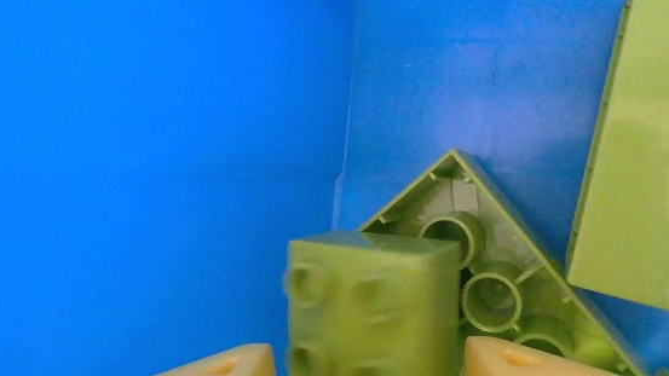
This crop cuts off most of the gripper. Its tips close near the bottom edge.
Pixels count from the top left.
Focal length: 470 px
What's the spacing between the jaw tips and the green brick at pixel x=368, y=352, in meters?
Approx. 0.014 meters
